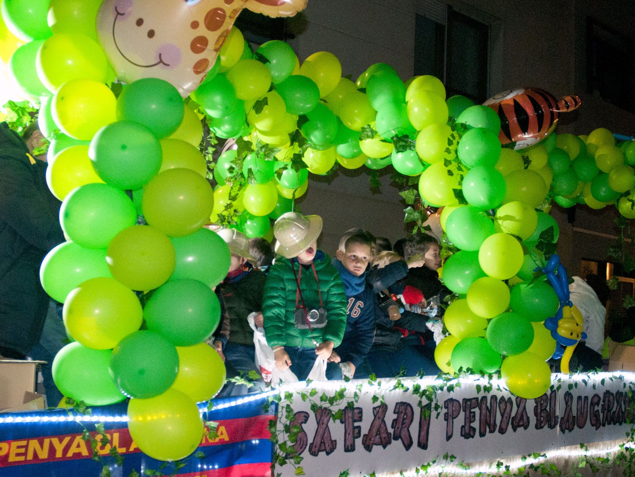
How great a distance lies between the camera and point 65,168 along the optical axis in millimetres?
3224

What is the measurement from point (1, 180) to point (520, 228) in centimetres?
308

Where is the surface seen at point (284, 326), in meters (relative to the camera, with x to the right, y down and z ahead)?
(-0.22, 0.58, 4.91)

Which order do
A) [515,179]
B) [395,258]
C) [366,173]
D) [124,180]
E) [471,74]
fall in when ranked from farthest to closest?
1. [471,74]
2. [366,173]
3. [395,258]
4. [515,179]
5. [124,180]

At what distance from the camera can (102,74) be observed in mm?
3322

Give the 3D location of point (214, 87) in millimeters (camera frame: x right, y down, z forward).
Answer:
(-534, -782, 3965)

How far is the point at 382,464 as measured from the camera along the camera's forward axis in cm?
413

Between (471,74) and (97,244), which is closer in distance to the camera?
(97,244)

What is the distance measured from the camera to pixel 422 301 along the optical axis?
20.2ft

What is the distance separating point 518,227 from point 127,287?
109 inches

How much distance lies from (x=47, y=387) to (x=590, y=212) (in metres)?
11.8

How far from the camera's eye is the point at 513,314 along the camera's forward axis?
482cm

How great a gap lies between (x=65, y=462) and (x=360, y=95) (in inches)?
124

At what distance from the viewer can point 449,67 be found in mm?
11669

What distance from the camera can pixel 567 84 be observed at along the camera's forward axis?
13.3 m

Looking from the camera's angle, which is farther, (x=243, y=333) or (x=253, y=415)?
(x=243, y=333)

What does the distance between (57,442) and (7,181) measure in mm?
1428

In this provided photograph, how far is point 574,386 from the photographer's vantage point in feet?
17.6

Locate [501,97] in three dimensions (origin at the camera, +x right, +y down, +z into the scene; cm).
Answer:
(147, -112, 605)

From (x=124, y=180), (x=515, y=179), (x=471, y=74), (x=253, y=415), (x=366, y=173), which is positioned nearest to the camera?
(x=124, y=180)

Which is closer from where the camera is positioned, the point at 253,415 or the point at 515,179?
the point at 253,415

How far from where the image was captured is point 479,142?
4.79 metres

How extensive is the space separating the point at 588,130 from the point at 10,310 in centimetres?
1226
